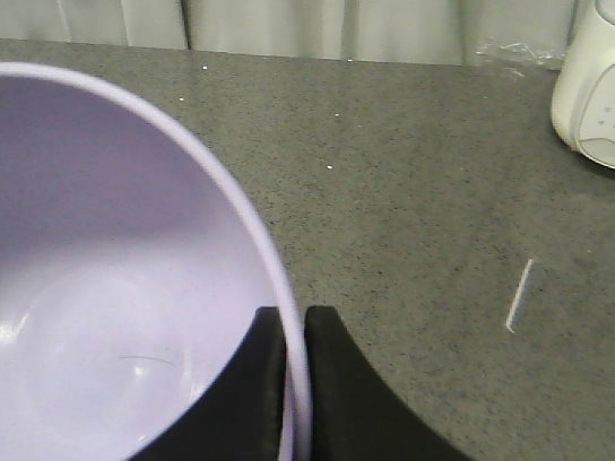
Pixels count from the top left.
In the real scene, the spot at pixel <492, 440> and the spot at pixel <432, 7> are separated by 0.58 metres, point to point.
In the real scene, the spot at pixel <470, 238> and the spot at pixel <261, 381> are separated by 0.51 metres, point to point.
In the real scene, the spot at pixel <374, 101> and the spot at pixel <87, 223> are separated by 0.64 metres, point to point.
The spot at pixel <470, 238> appears at a camera distance of 0.57 metres.
Measured from the camera, the farther of the spot at pixel <492, 440> and the spot at pixel <87, 223> is the spot at pixel <492, 440>.
The distance from the camera to the spot at pixel <374, 101> is 0.75 metres.
Looking through the camera, the spot at pixel <432, 7> is about 0.77 metres away.
The spot at pixel <347, 380> is at a depth of 0.09 metres.
